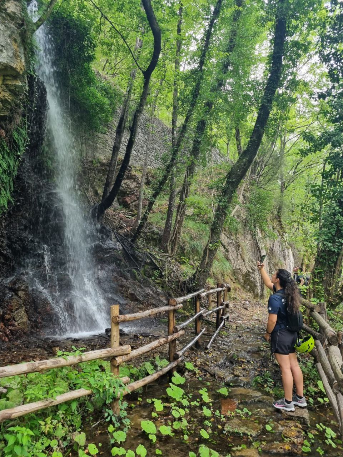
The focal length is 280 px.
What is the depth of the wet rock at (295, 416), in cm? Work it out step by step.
Edges: (281, 412), (309, 418)
Actual size ≈ 35.0 cm
Apparent size = sqrt((309 - 281)^2 + (418 - 412)^2) = 29 px
Distance from the camera = focal length * actual size / apparent size = 280 * 35.0 / 29 = 337.9 cm
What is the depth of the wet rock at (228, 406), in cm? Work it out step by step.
Edges: (228, 398), (227, 415)
Actual size ≈ 22.4 cm
Apparent size = sqrt((228 - 227)^2 + (415 - 398)^2) = 17 px
Distance from the camera = focal length * actual size / apparent size = 280 * 22.4 / 17 = 368.9 cm
